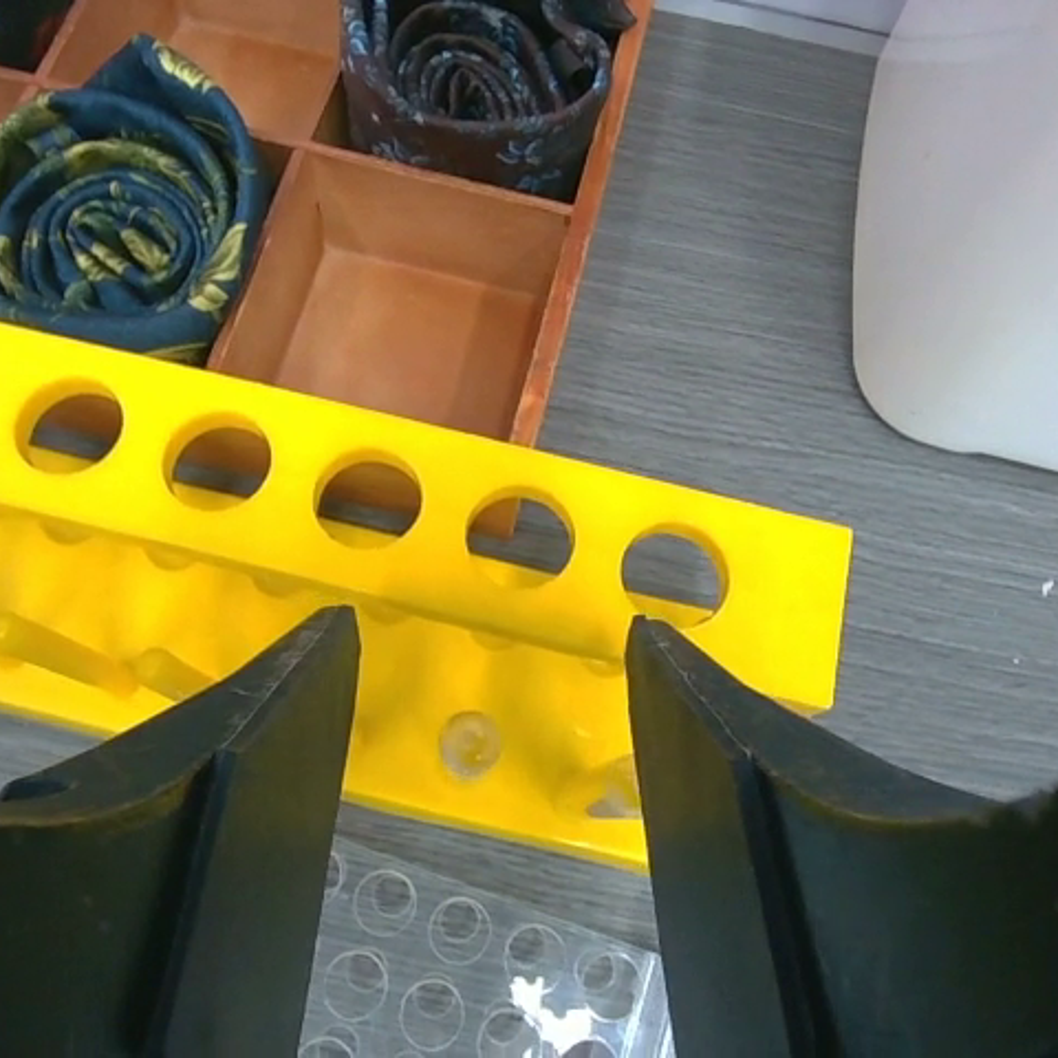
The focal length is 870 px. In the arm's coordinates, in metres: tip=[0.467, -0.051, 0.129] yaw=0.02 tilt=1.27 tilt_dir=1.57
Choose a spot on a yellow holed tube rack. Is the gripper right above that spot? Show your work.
Yellow holed tube rack: pixel (87, 589)
Where the gripper would land: (466, 721)
Gap right in the picture ≈ -0.107 m
Gap up in the picture ≈ 0.034 m
Picture right, in the arm's axes = (cos(yaw), sin(yaw)) = (cos(0.02), sin(0.02)) = (1.000, 0.020)
Picture up, in the arm's axes = (-sin(yaw), cos(yaw)) = (-0.020, 1.000)
Move = gap right × picture right + gap up × picture up = -0.107 × (1.000, 0.020) + 0.034 × (-0.020, 1.000) = (-0.108, 0.032) m
New position = tip + move = (0.467, -0.051) + (-0.108, 0.032) = (0.359, -0.019) m
Distance to move = √((-0.108)² + 0.032²) = 0.113 m
Lined up (within 0.02 m)? 0.113 ≥ 0.02, so no
